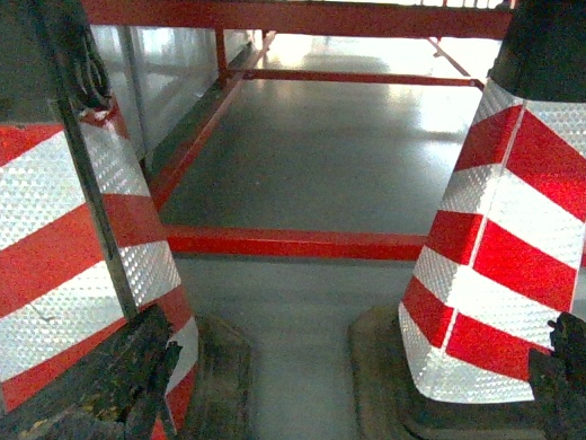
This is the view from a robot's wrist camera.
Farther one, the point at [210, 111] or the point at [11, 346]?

The point at [210, 111]

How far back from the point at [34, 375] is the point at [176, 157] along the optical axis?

697 mm

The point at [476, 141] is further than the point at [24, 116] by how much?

140 mm

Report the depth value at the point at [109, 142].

457 mm

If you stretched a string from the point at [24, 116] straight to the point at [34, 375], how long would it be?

269 mm

